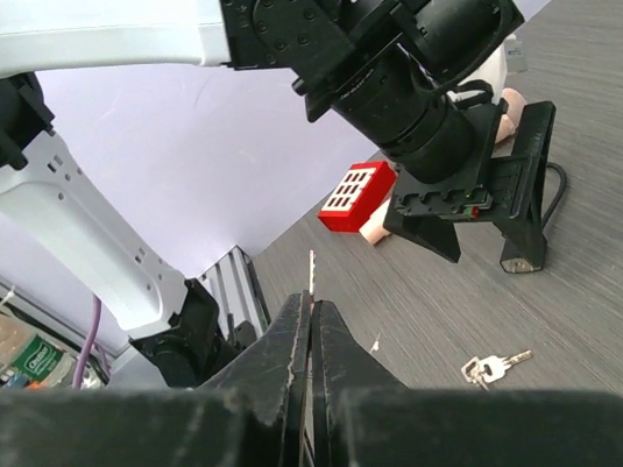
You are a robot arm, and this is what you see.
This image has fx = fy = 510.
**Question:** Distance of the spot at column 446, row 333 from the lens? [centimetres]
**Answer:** It's 44.2 cm away.

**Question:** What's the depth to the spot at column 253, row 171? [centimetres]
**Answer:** Around 79.9 cm.

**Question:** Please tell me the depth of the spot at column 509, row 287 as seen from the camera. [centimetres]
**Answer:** Approximately 43.3 cm.

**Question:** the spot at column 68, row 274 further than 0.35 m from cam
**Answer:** yes

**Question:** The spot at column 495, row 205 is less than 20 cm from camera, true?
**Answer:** no

